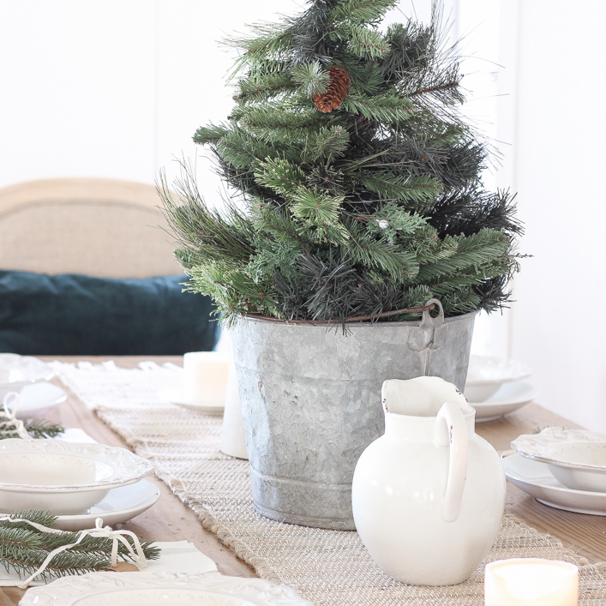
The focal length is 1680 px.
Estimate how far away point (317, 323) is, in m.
1.856
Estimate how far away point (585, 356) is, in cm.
518.2
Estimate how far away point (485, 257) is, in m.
1.874
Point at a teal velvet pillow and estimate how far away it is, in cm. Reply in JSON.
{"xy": [81, 314], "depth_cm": 402.2}
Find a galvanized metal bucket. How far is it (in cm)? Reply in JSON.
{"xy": [329, 403], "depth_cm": 188.0}
